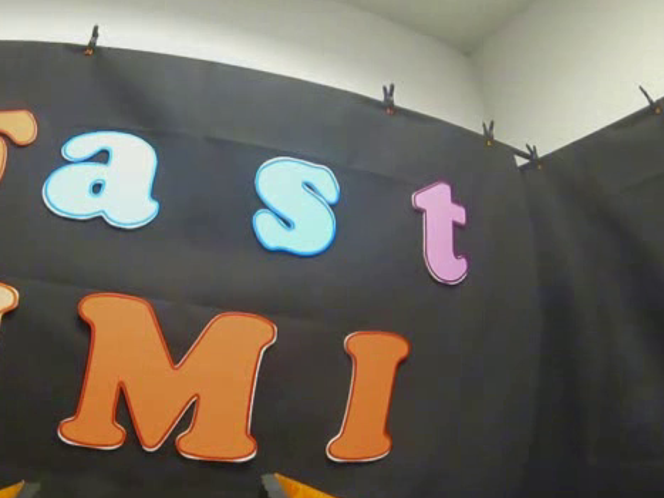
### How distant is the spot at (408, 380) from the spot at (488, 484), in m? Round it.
It comes to 0.44 metres.

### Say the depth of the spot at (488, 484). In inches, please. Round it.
That's 38 inches.

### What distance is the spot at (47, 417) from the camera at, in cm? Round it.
Approximately 60 centimetres.

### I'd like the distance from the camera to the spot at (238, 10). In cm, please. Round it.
The depth is 173 centimetres.

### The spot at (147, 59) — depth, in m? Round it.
Roughly 0.92 metres from the viewpoint.

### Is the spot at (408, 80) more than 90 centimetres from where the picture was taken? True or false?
true

